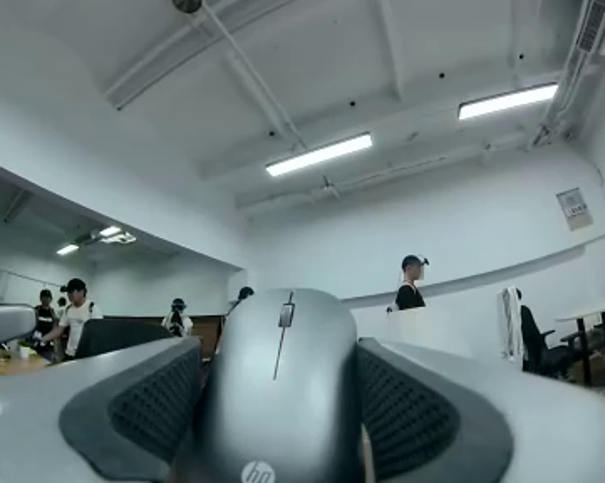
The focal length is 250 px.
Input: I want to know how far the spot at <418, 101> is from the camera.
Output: 2.55 m
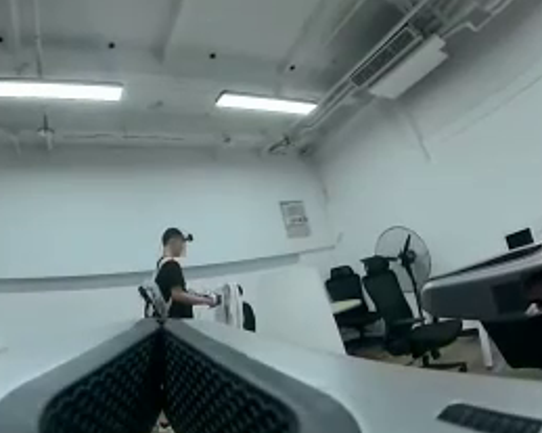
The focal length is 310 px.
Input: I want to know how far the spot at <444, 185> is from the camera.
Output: 3.85 m
